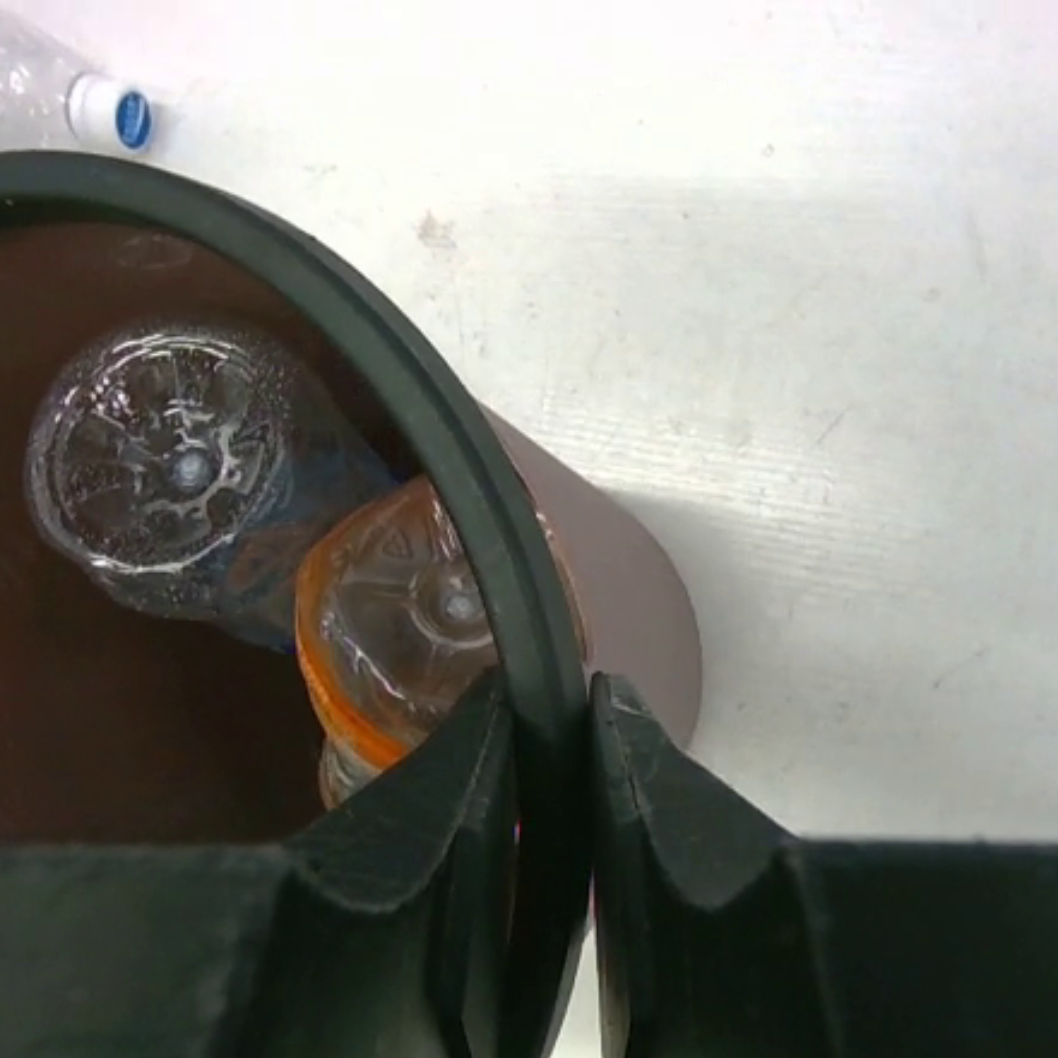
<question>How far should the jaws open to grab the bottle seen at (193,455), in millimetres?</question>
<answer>64 millimetres</answer>
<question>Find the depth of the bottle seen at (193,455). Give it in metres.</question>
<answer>0.197 metres</answer>
